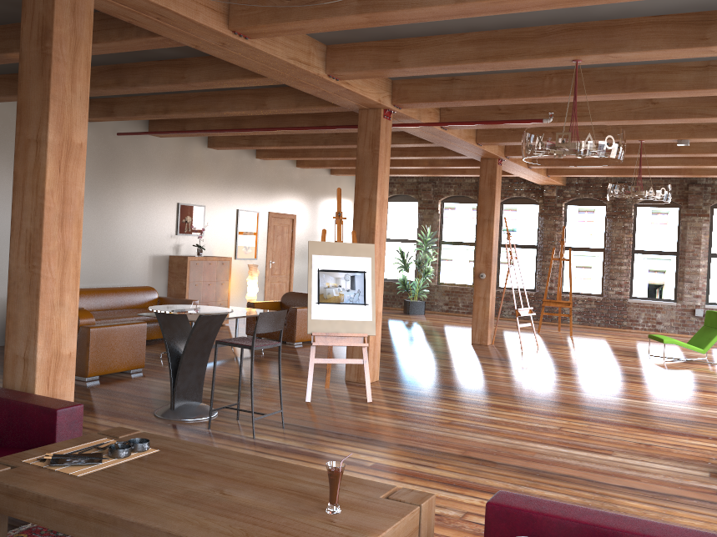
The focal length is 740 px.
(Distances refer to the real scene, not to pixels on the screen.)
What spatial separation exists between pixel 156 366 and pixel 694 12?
6622 millimetres

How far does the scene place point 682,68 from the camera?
6.77 meters

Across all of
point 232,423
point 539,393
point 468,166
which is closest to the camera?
point 232,423

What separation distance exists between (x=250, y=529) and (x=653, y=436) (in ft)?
16.3

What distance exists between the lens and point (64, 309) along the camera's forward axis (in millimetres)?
4501

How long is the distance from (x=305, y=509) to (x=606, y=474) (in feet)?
10.7

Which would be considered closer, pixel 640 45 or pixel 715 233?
pixel 640 45

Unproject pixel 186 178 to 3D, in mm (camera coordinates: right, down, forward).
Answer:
(-2933, -1546, 12578)

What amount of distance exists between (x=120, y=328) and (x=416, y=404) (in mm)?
3262

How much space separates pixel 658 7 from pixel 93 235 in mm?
8346

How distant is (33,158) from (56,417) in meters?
1.53

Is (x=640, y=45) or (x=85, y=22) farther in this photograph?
(x=640, y=45)

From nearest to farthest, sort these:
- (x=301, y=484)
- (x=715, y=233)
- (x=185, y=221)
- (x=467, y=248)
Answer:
1. (x=301, y=484)
2. (x=185, y=221)
3. (x=715, y=233)
4. (x=467, y=248)

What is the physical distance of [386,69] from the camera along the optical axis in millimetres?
6544

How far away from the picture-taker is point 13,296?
4.44 metres

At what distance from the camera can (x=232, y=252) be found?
1385 centimetres

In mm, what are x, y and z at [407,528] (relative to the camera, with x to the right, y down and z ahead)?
(184, 969, 2790)

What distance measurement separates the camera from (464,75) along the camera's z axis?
773 cm

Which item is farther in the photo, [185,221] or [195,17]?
[185,221]

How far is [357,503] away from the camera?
2886 millimetres

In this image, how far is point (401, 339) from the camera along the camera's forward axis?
12384 mm

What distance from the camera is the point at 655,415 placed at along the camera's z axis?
7406 mm

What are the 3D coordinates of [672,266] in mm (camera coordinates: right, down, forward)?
(6583, -46, 15504)
